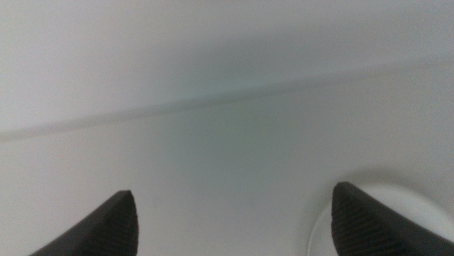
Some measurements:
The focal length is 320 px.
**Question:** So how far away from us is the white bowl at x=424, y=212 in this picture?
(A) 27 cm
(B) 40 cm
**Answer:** B

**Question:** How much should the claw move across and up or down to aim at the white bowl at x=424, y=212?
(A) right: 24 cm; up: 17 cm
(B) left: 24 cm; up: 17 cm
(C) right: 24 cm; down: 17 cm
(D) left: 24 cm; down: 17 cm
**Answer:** C

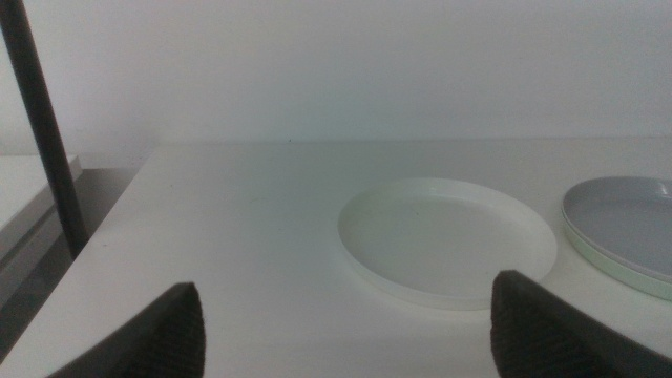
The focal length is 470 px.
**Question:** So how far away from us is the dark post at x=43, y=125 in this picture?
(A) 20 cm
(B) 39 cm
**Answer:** B

